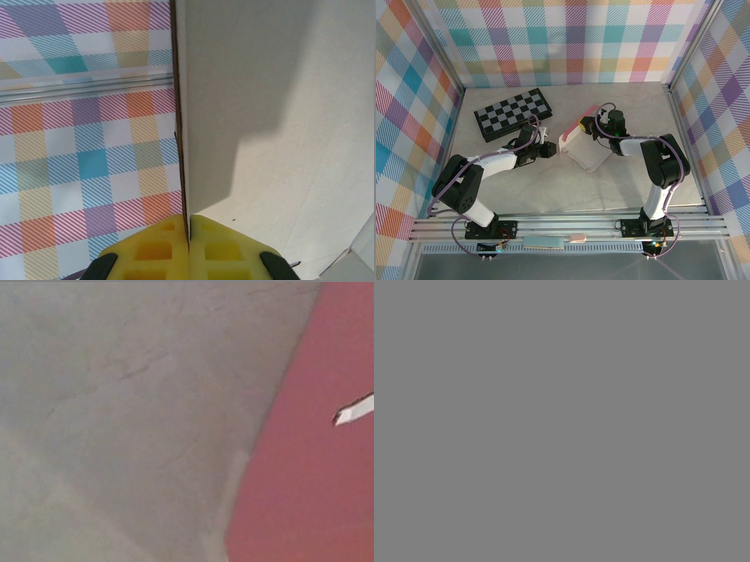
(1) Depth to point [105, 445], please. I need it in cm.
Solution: approximately 15.5 cm
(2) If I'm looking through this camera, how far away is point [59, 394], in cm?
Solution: approximately 15.4 cm
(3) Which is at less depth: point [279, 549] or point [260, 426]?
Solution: point [279, 549]
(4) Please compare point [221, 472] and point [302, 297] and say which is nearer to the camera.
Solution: point [221, 472]
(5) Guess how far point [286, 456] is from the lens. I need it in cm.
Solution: approximately 14.7 cm
